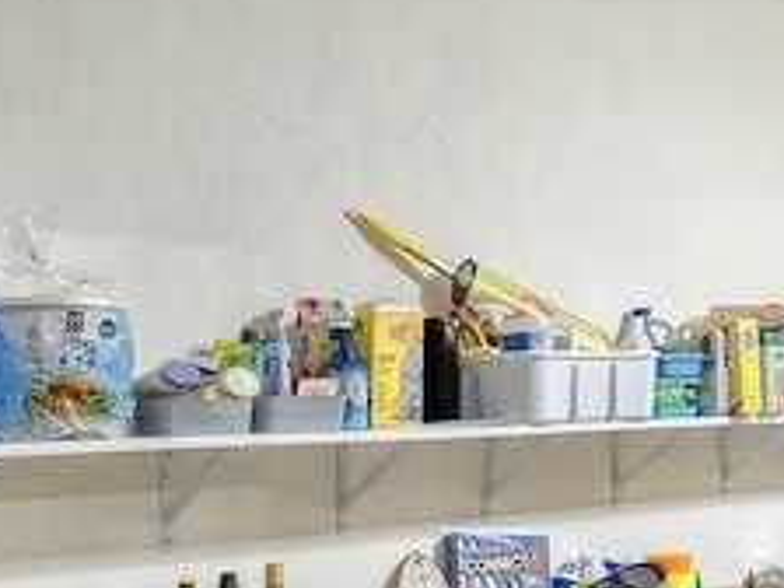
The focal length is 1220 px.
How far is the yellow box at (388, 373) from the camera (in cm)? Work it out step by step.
Endpoints: (388, 304), (388, 427)
Physical size ≈ 23.1 cm
Apparent size = 427 − 304 = 123 px
Distance from the camera = focal length × physical size / apparent size = 1220 × 23.1 / 123 = 229.1 cm
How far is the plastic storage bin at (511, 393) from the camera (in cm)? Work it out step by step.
Endpoints: (460, 386), (575, 387)
Physical size ≈ 22.6 cm
Apparent size = √((575 − 460)² + (387 − 386)²) = 115 px
Distance from the camera = focal length × physical size / apparent size = 1220 × 22.6 / 115 = 239.8 cm
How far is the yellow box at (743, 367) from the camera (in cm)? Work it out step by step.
Endpoints: (742, 316), (747, 418)
Physical size ≈ 23.2 cm
Apparent size = √((747 − 742)² + (418 − 316)²) = 102 px
Distance from the camera = focal length × physical size / apparent size = 1220 × 23.2 / 102 = 277.5 cm
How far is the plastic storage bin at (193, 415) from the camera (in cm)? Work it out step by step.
Endpoints: (133, 416), (252, 412)
Physical size ≈ 19.9 cm
Apparent size = √((252 − 133)² + (416 − 412)²) = 119 px
Distance from the camera = focal length × physical size / apparent size = 1220 × 19.9 / 119 = 204.0 cm
